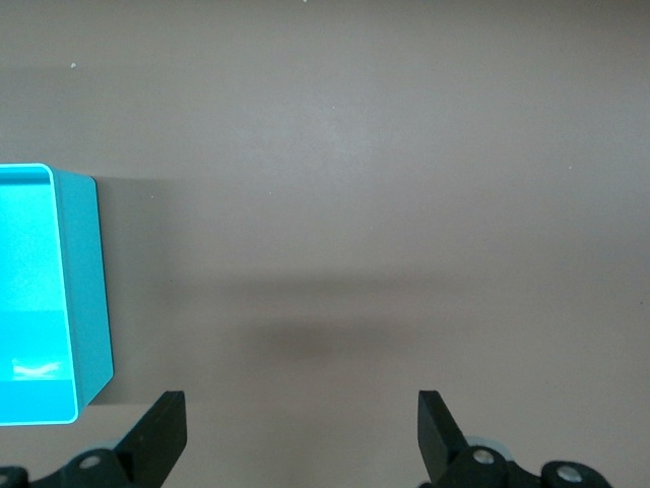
**Question:** how far apart the point at (82, 242) and the point at (463, 151)
Options: 95.8 centimetres | 174.5 centimetres | 52.6 centimetres | 28.8 centimetres
**Answer:** 52.6 centimetres

**Question:** Say whether the point at (499, 219) is located less than 30 centimetres from the camera that shot this.
Options: No | Yes
**Answer:** No

**Question:** Depth to the point at (445, 397), please.
Options: 59.9 centimetres | 116.4 centimetres | 30.8 centimetres | 15.9 centimetres
**Answer:** 59.9 centimetres

**Question:** How far are the point at (203, 191) and the point at (499, 219) from each other?
Options: 82.6 centimetres | 162.1 centimetres | 42.1 centimetres | 21.5 centimetres
**Answer:** 42.1 centimetres

**Question:** Checking: how far is the point at (180, 210) from my camera right now?
Options: 55.6 centimetres | 92.8 centimetres
**Answer:** 55.6 centimetres

**Question:** Work out how far the point at (203, 191) is from the camera's viewpoint.
Options: 132.9 centimetres | 85.7 centimetres | 55.3 centimetres | 35.6 centimetres
**Answer:** 55.3 centimetres

**Question:** How far does the point at (463, 151) lie from the point of view of this shot?
Options: 54.7 centimetres | 26.2 centimetres | 18.2 centimetres | 37.9 centimetres
**Answer:** 54.7 centimetres

**Question:** The point at (82, 242) closer than 30 centimetres to the lens?
Options: Yes | No
**Answer:** No

